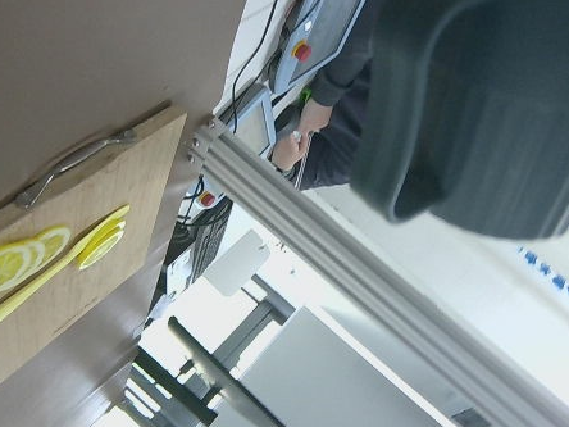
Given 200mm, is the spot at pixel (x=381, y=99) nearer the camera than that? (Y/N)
Y
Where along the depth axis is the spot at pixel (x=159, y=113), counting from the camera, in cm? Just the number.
54.9
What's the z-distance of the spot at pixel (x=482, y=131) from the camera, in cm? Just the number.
17.2
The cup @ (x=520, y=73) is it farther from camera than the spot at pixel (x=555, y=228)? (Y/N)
N
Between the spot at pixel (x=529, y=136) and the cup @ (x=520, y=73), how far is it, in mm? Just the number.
20
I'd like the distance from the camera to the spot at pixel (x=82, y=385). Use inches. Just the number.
44.0
